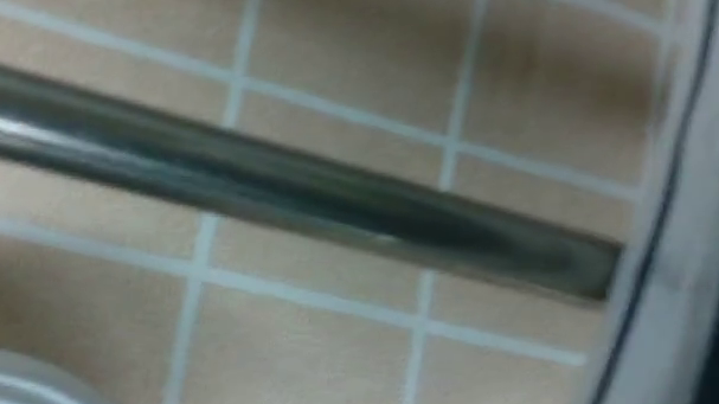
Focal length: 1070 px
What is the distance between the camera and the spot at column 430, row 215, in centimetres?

14

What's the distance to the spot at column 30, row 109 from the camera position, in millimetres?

122

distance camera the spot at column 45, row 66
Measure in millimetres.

206

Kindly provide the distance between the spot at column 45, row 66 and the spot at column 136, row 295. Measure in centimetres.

5

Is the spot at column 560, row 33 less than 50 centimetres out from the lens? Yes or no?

yes

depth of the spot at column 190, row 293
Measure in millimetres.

210

